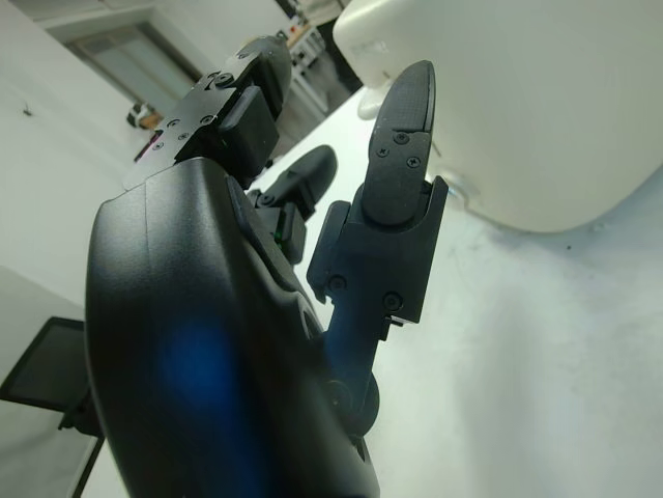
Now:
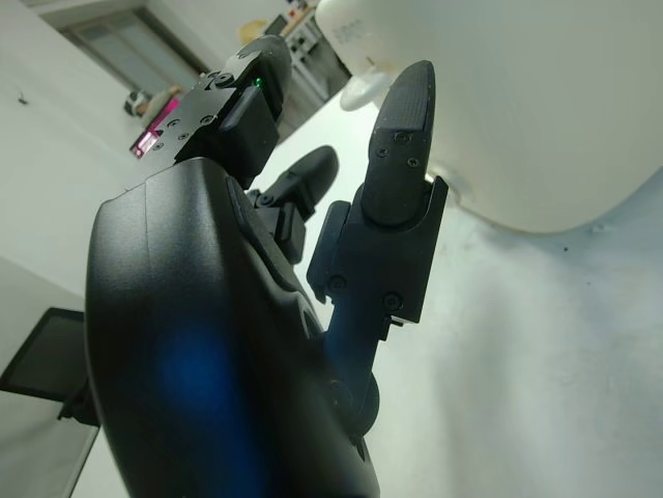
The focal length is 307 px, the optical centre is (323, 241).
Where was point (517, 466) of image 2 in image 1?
[530, 449]
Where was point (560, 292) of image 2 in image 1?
[565, 286]
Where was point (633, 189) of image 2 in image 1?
[629, 190]
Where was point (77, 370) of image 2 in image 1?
[78, 380]
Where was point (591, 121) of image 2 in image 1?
[589, 128]
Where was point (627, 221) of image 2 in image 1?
[625, 220]
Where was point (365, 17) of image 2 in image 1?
[383, 36]
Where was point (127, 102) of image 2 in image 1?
[131, 114]
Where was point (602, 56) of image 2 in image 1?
[598, 70]
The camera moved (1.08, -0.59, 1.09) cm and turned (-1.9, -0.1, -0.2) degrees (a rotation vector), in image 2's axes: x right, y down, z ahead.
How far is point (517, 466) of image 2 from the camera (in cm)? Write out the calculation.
Match in image 1: (530, 449)
Lens distortion: small
Corrected for the turn = (530, 449) rotated by (1.9, 0.1, 0.2) degrees = (526, 435)
Parallax in y = 435 − 466 = -31 px
Pixels from centre = 435 − 241 = 194 px
Depth = (focal length × move down − pixels from centre × move ahead) ÷ parallax = (307 × (-0.59) − 194 × 1.09) ÷ (-31) = (-181.13 − 211.46) ÷ (-31) = -392.59 ÷ (-31) = 12.7 cm
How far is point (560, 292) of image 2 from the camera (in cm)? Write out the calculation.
Match in image 1: (565, 286)
Lens distortion: small
Corrected for the turn = (565, 286) rotated by (1.9, 0.1, 0.2) degrees = (565, 277)
Parallax in y = 277 − 292 = -15 px
Pixels from centre = 277 − 241 = 36 px
Depth = (focal length × move down − pixels from centre × move ahead) ÷ parallax = (307 × (-0.59) − 36 × 1.09) ÷ (-15) = (-181.13 − 39.24) ÷ (-15) = -220.37 ÷ (-15) = 14.7 cm
